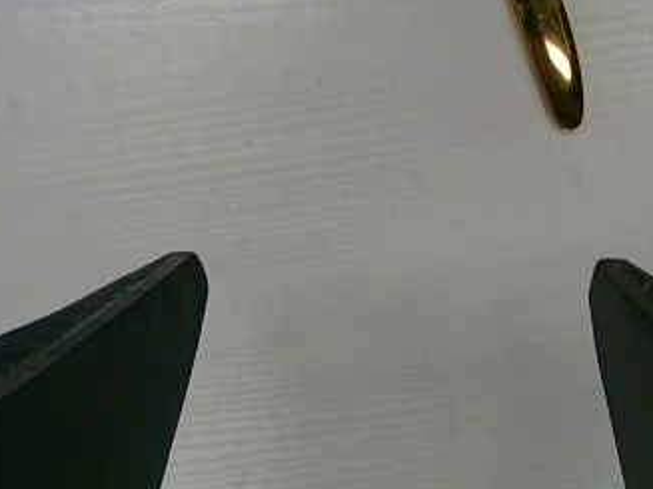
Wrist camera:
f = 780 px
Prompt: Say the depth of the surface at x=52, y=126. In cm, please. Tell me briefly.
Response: Measured from the camera, the surface at x=52, y=126 is 26.2 cm away.

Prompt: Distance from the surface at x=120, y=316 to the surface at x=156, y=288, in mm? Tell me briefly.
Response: The surface at x=156, y=288 and the surface at x=120, y=316 are 14 mm apart.

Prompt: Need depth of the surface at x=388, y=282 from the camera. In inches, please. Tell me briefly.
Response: The estimated depth of the surface at x=388, y=282 from the camera is 10.5 in.

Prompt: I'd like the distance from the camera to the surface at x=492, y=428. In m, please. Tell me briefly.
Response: Seen from the camera, the surface at x=492, y=428 lies at a depth of 0.276 m.

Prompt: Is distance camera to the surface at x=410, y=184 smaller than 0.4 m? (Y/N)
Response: Y

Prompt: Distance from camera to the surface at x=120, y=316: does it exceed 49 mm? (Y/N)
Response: Y

